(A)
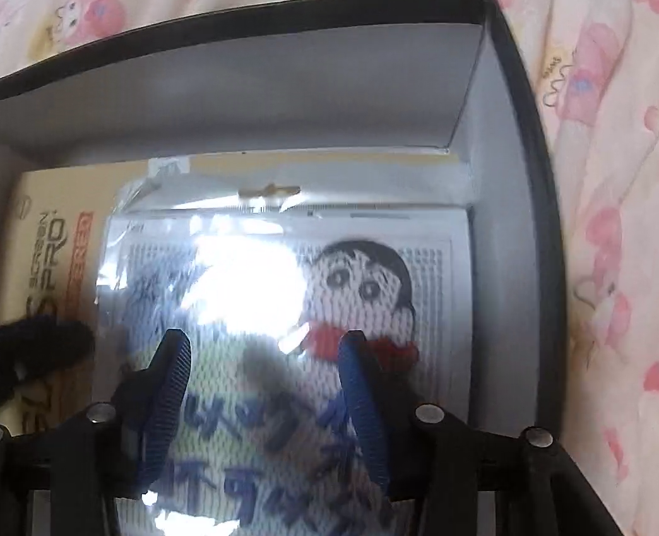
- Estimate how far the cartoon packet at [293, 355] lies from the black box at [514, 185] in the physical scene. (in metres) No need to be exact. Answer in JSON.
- {"answer_m": 0.10}
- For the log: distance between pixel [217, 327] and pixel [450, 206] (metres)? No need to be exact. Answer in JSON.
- {"answer_m": 0.11}
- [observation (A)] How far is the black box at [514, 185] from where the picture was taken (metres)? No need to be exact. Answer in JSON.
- {"answer_m": 0.11}
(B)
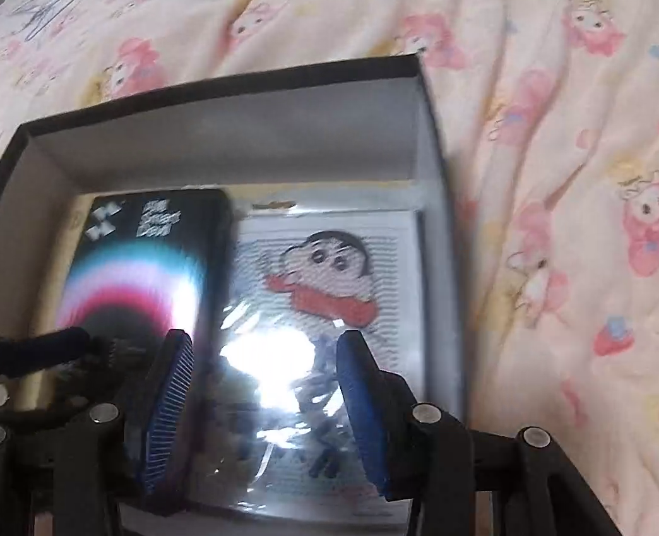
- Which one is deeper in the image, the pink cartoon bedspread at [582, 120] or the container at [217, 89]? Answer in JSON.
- {"answer": "pink cartoon bedspread"}
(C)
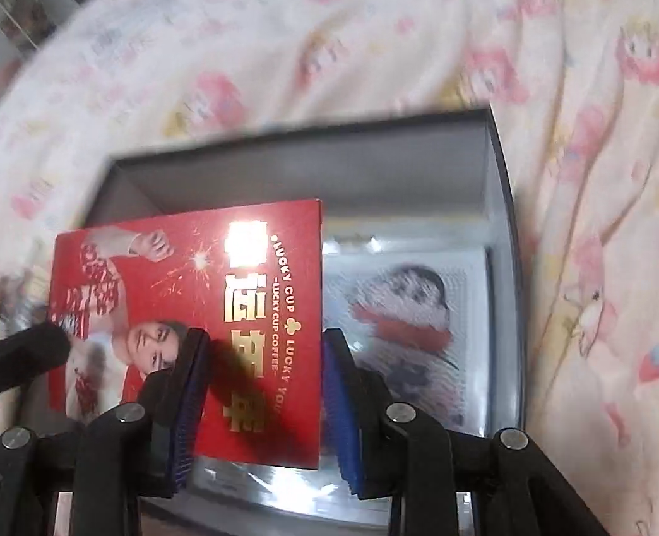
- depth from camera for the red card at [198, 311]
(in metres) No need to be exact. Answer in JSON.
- {"answer_m": 0.13}
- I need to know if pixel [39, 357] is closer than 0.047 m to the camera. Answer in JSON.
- {"answer": false}
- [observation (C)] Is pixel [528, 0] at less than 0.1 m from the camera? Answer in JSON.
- {"answer": false}
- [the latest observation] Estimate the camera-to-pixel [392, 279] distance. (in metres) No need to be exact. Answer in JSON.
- {"answer_m": 0.24}
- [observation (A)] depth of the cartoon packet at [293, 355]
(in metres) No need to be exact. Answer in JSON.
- {"answer_m": 0.15}
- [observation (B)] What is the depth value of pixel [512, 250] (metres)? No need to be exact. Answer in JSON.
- {"answer_m": 0.21}
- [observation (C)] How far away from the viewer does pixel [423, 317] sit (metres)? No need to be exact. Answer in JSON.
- {"answer_m": 0.23}
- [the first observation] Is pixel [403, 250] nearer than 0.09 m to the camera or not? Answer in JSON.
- {"answer": false}
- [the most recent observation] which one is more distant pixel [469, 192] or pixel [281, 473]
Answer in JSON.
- {"answer": "pixel [469, 192]"}
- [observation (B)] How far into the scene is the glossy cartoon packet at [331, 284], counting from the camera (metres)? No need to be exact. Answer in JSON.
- {"answer_m": 0.20}
